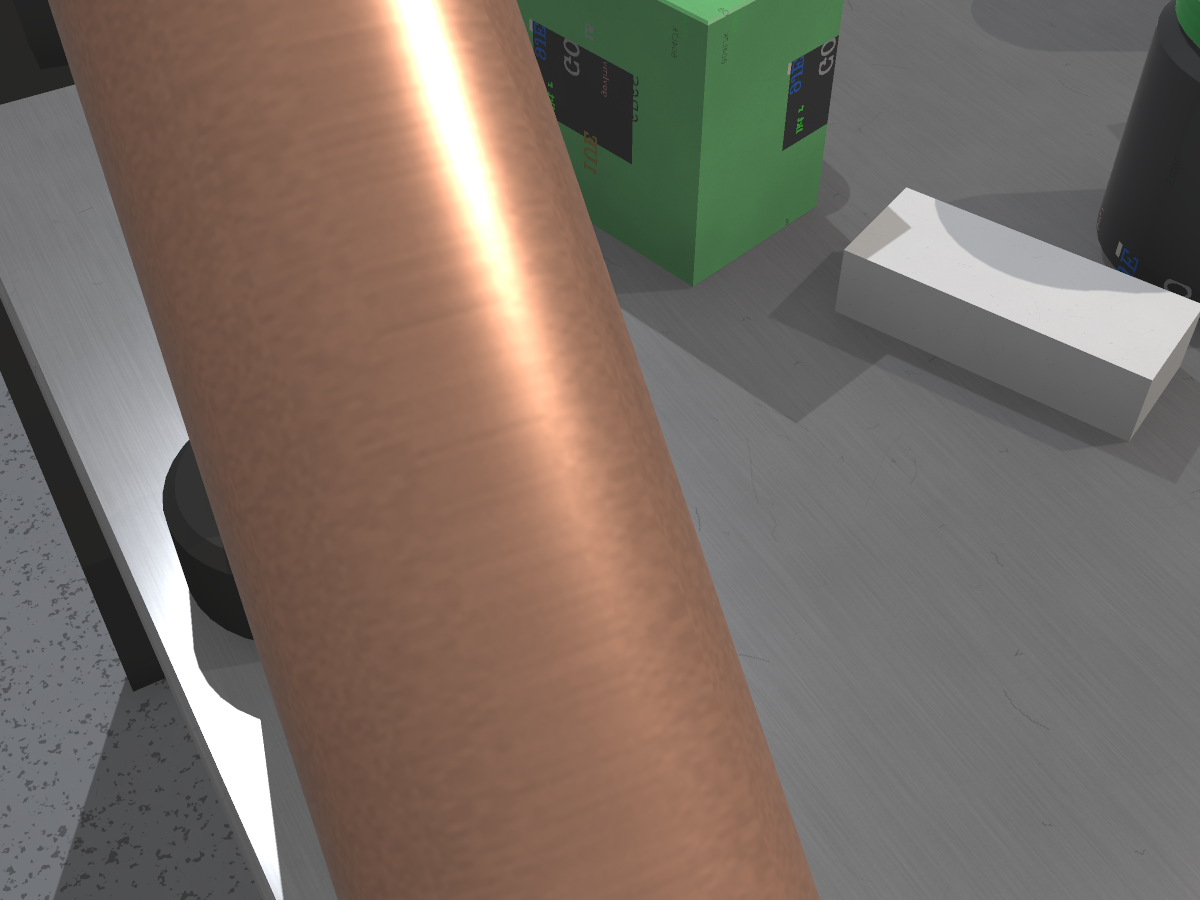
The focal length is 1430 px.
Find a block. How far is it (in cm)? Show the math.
Position in the image: (1017, 311)
Edges: (984, 377), (1039, 240)
Span in the image = sqrt((1039 - 984)^2 + (377 - 240)^2) = 148 px
Actual span ≈ 4.8 cm
Depth = focal length * actual span / span in the image = 1430 * 4.8 / 148 = 46.4 cm
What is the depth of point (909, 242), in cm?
45.7
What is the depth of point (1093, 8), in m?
0.609
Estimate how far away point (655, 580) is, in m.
0.116
